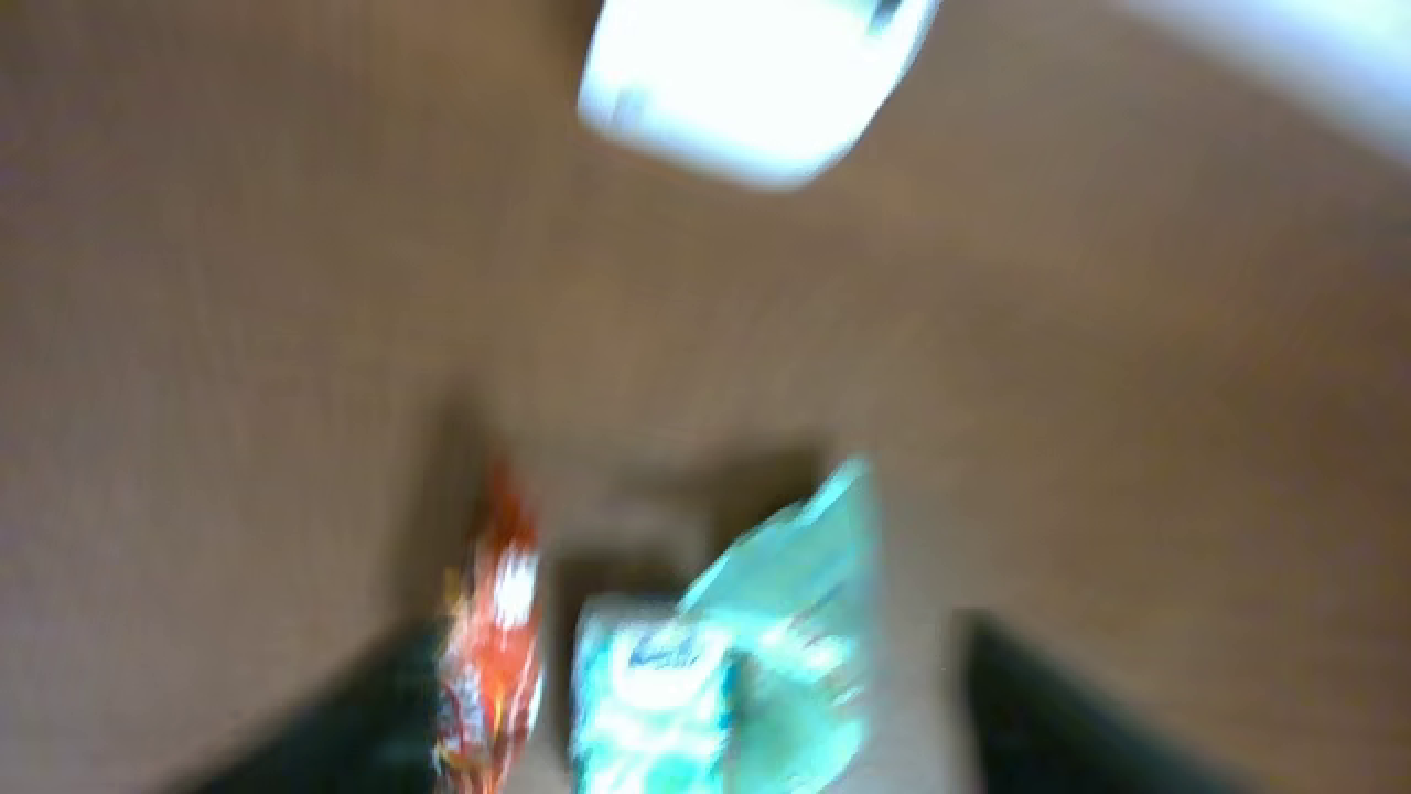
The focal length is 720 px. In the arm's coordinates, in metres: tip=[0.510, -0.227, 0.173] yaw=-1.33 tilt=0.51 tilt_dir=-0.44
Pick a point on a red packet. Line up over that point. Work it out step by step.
Red packet: at (488, 669)
Going straight down, the gripper lands at: (546, 458)
Offset right in the picture ≈ -0.023 m
Offset up in the picture ≈ -0.064 m
Picture right, in the arm's axes = (cos(yaw), sin(yaw)) = (cos(-1.33), sin(-1.33)) = (0.238, -0.971)
Picture up, in the arm's axes = (-sin(yaw), cos(yaw)) = (0.971, 0.238)
Move = offset right × picture right + offset up × picture up = -0.023 × (0.238, -0.971) + (-0.064) × (0.971, 0.238) = (-0.068, 0.007) m
New position = tip + move = (0.510, -0.227) + (-0.068, 0.007) = (0.442, -0.220) m
Distance to move = √((-0.068)² + 0.007²) = 0.068 m
Already lined up (within 0.02 m)? 0.068 ≥ 0.02, so no
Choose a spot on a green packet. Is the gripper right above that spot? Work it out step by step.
Green packet: at (785, 592)
Going straight down, the gripper lands at: (546, 458)
Offset right in the picture ≈ 0.078 m
Offset up in the picture ≈ -0.045 m
Picture right, in the arm's axes = (cos(yaw), sin(yaw)) = (cos(-1.33), sin(-1.33)) = (0.238, -0.971)
Picture up, in the arm's axes = (-sin(yaw), cos(yaw)) = (0.971, 0.238)
Move = offset right × picture right + offset up × picture up = 0.078 × (0.238, -0.971) + (-0.045) × (0.971, 0.238) = (-0.025, -0.086) m
New position = tip + move = (0.510, -0.227) + (-0.025, -0.086) = (0.485, -0.313) m
Distance to move = √((-0.025)² + (-0.086)²) = 0.090 m
Lined up (within 0.02 m)? 0.090 ≥ 0.02, so no
